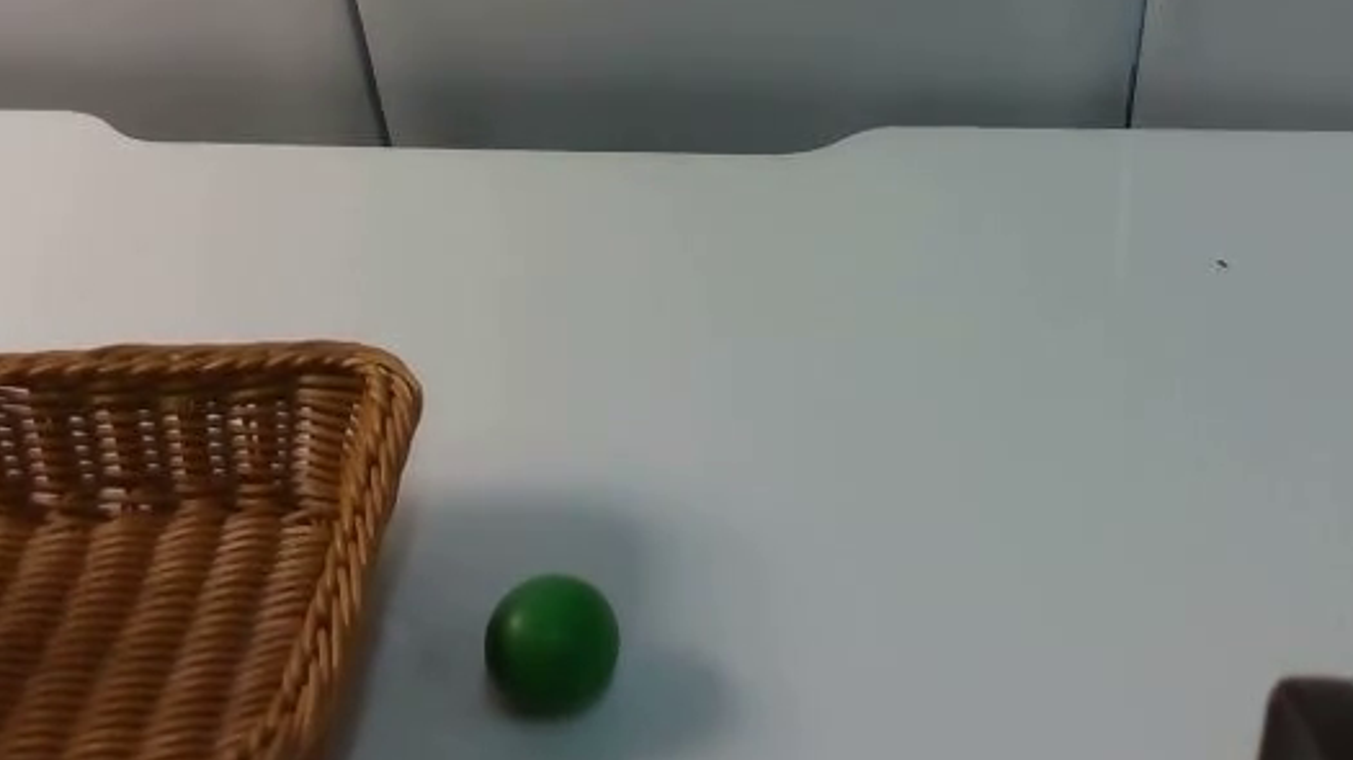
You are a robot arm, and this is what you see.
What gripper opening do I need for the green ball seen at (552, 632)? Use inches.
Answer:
About 1.7 in.
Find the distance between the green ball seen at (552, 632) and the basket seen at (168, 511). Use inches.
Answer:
About 6.7 in.
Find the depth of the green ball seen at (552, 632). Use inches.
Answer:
About 19.7 in.
